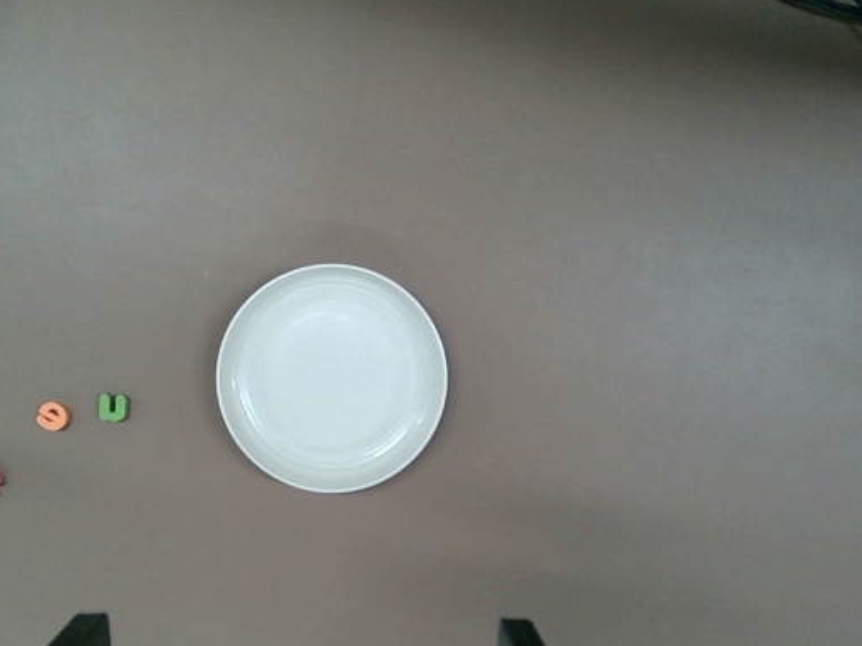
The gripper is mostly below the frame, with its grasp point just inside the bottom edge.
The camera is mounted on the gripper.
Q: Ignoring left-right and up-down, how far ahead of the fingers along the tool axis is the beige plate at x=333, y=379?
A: 43 cm.
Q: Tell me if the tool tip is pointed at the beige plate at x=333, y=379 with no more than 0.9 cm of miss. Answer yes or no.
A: No.
